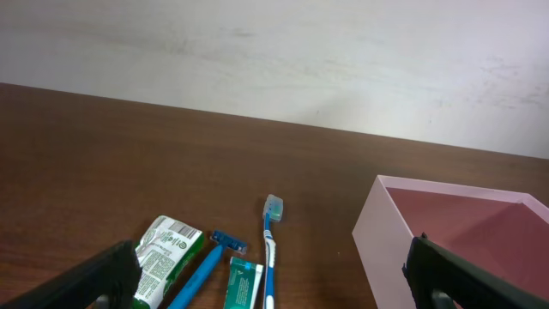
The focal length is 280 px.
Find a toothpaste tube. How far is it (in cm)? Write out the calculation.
Location: (246, 271)
Endpoints: (229, 282), (258, 286)
Span in pixels = √((258 − 229)² + (286 − 282)²) = 29 px
True span ≈ 2.7 cm
Depth = focal length × true span / span in pixels = 280 × 2.7 / 29 = 26.1 cm
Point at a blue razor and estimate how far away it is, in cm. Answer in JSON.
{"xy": [227, 241], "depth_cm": 30.0}
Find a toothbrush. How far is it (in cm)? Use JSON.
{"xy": [273, 207], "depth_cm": 35.6}
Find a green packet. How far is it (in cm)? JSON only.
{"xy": [172, 240], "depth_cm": 26.2}
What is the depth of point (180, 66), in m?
0.57
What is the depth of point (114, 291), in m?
0.08
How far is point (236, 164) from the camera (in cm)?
45.2
